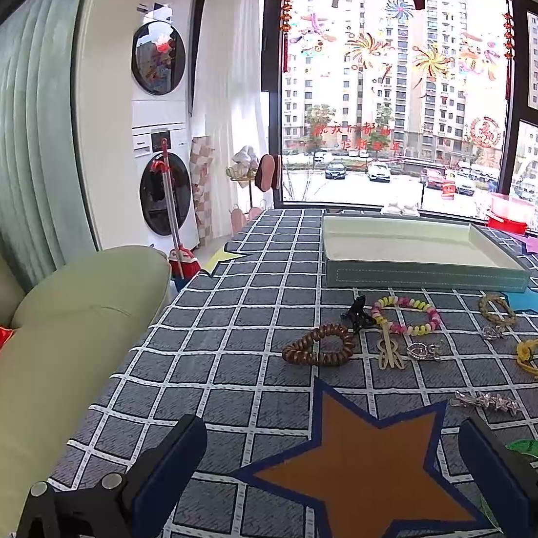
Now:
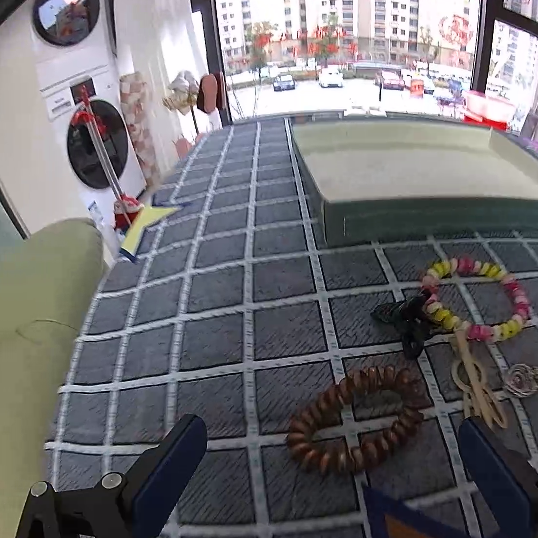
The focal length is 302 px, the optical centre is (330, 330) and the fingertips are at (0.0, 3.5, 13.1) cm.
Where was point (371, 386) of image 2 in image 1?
[327, 333]
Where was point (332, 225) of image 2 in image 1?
[330, 273]
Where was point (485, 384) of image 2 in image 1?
[395, 350]
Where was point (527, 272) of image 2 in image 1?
[451, 309]
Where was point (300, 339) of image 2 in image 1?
[301, 321]
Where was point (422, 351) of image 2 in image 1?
[362, 333]
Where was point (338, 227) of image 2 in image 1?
[333, 275]
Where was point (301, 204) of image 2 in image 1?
[319, 265]
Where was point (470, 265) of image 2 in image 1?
[407, 301]
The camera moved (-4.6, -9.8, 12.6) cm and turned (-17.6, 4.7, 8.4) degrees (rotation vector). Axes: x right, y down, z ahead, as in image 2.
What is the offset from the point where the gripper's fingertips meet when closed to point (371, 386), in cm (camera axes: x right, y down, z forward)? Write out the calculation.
Match in image 1: (327, 333)
Lens distortion: small
Without the rotation = (327, 333) rotated by (17.6, -4.7, -8.4) degrees = (295, 240)
Shift in y = 240 - 386 = -146 px
Pixels from centre = 240 - 330 = -90 px
Depth = (focal length · move down - pixels from centre · move ahead) / shift = (302 · (-9.8) - (-90) · 12.6) / (-146) = (-2959.6 - (-1134)) / (-146) = -1825.6 / (-146) = 12.5 cm
Right of the camera = (x - centre x) · depth / focal length = (371 - 330) · 12.5 / 302 = 1.7 cm
Down from the camera = (y - centre y) · depth / focal length = (386 - 330) · 12.5 / 302 = 2.3 cm
From the fingertips = (right, down, depth) - fingertips = (1.7, 2.3, 12.5) - (0.0, 3.5, 13.1) = (1.7, -1.2, -0.6) cm
Is that point where the fingertips would close? maybe
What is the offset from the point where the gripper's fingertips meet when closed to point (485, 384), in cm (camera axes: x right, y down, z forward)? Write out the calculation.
Match in image 1: (395, 350)
Lens distortion: significant, but it mostly cancels in the depth
Without the rotation = (395, 350) rotated by (17.6, -4.7, -8.4) degrees = (366, 248)
Shift in y = 248 - 384 = -136 px
Pixels from centre = 248 - 330 = -82 px
Depth = (focal length · move down - pixels from centre · move ahead) / shift = (302 · (-9.8) - (-82) · 12.6) / (-136) = (-2959.6 - (-1033.2)) / (-136) = -1926.4 / (-136) = 14.2 cm
Right of the camera ≈ 8.1 cm
Down from the camera ≈ 2.8 cm
From the fingertips = (right, down, depth) - fingertips = (8.1, 2.8, 14.2) - (0.0, 3.5, 13.1) = (8.1, -0.7, 1.1) cm
Is that point where the fingertips would close? no
